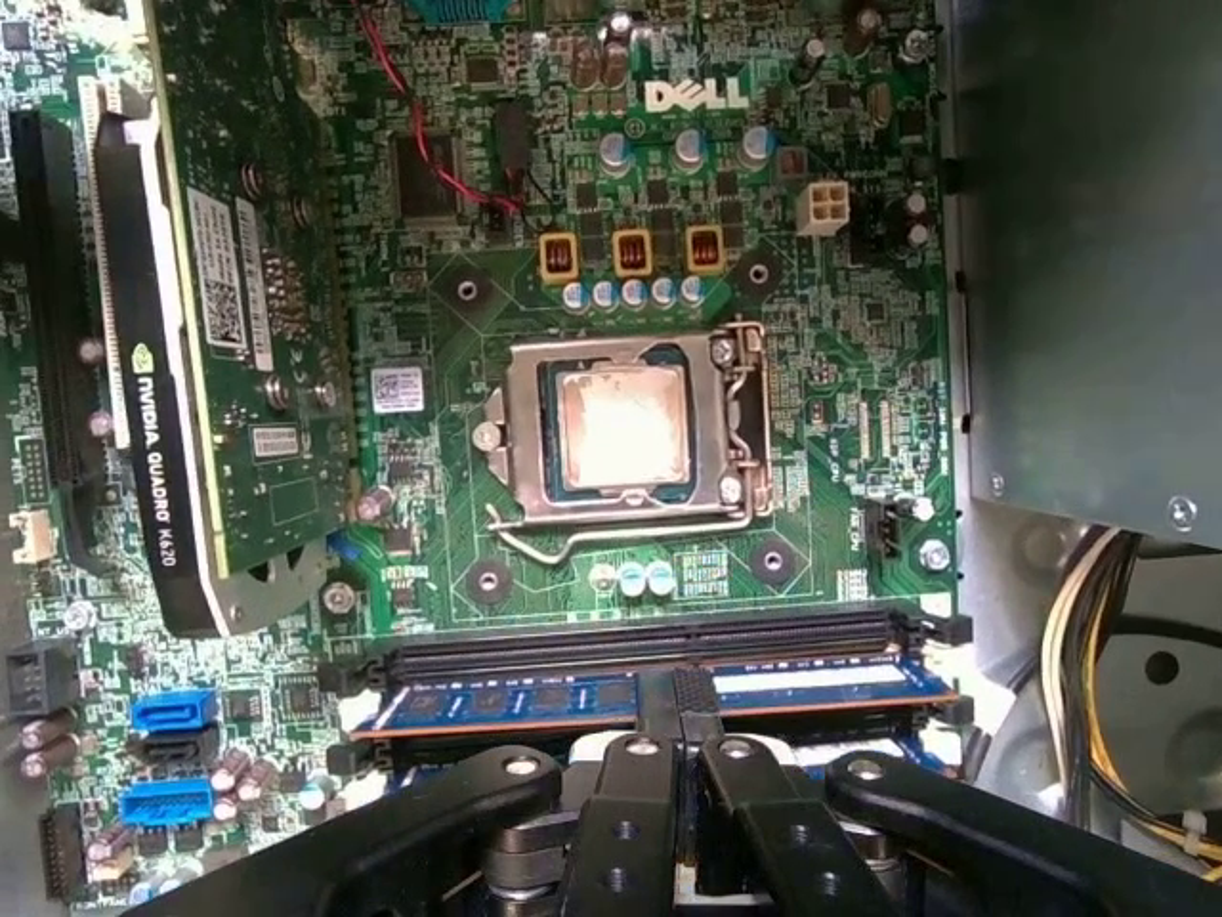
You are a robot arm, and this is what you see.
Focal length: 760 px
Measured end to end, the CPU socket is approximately 7.2 centimetres.
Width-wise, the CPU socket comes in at 5.1 centimetres.
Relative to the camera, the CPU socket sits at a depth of 19.1 centimetres.
